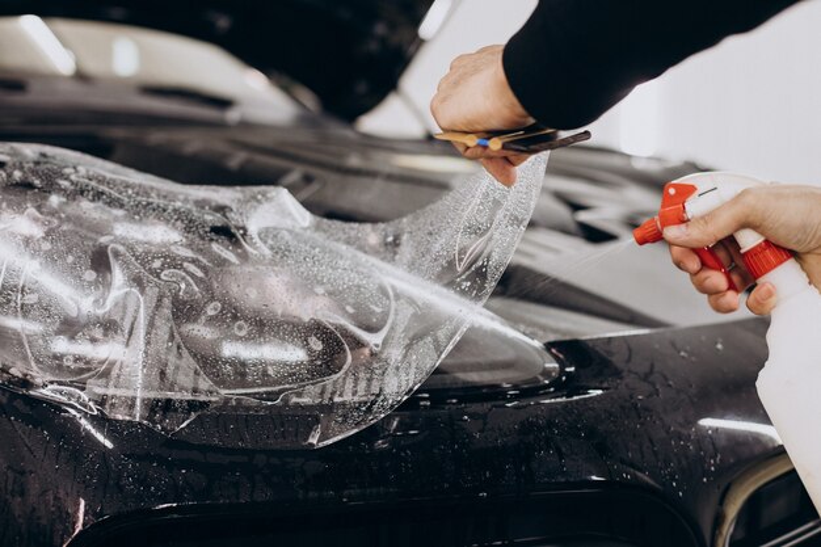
**Question:** Compare the spray bottle cap at column 765, row 259 with pixel column 264, row 269: which one is closer to the camera?
[1] pixel column 264, row 269
[2] the spray bottle cap at column 765, row 259
**Answer:** [2] the spray bottle cap at column 765, row 259

**Question:** In this picture, how far from the camera is pixel column 724, row 395?
[1] 105.2cm
[2] 198.6cm
[3] 55.8cm
[4] 29.6cm
**Answer:** [1] 105.2cm

**Question:** what is distance between pixel column 721, row 383 and the spray bottle cap at column 765, row 259
[1] 21.5cm
[2] 14.0cm
[3] 50.7cm
[4] 33.0cm
**Answer:** [1] 21.5cm

**Question:** pixel column 721, row 383 further than 56cm from cam
[1] No
[2] Yes
**Answer:** [2] Yes

